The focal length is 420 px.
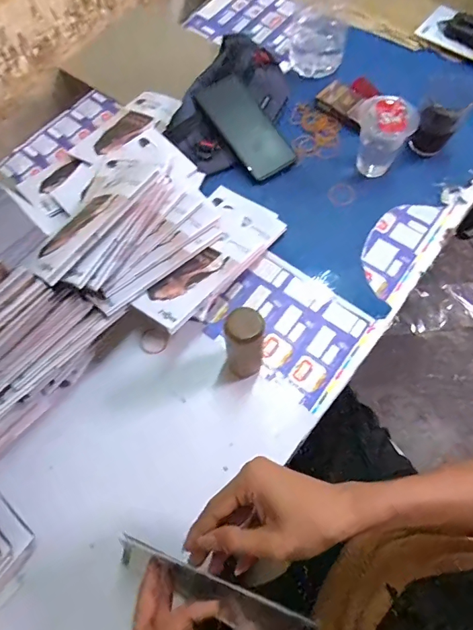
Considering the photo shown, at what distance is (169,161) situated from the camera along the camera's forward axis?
1.899 feet

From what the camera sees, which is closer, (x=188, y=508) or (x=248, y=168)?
(x=188, y=508)

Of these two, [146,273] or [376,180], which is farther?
[376,180]

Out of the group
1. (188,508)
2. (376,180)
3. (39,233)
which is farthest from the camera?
(376,180)

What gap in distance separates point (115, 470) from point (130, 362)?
0.124 m

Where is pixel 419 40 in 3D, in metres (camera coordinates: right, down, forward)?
(0.310, -0.464, 0.705)

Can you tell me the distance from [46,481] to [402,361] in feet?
3.906

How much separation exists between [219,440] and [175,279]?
7.60 inches

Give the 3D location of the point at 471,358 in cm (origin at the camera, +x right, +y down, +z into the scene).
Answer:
(74.0, 13.9, 131.5)

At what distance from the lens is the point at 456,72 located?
2.229 feet

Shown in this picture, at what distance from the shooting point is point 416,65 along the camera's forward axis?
0.711m

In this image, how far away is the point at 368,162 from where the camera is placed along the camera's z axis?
603mm

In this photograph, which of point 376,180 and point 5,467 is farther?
point 376,180

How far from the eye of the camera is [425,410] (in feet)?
4.429

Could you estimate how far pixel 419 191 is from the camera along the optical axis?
59.3cm

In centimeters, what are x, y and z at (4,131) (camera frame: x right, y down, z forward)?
(-38.9, -30.8, 69.8)

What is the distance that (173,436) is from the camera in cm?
47.5

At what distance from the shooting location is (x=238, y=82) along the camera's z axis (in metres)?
0.631

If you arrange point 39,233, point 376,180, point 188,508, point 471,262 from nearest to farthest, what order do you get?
point 188,508, point 39,233, point 376,180, point 471,262

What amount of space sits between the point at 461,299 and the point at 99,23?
1228mm

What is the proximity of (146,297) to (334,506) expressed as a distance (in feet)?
0.943

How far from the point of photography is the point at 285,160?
61.7 centimetres

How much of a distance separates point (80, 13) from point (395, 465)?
87.7cm
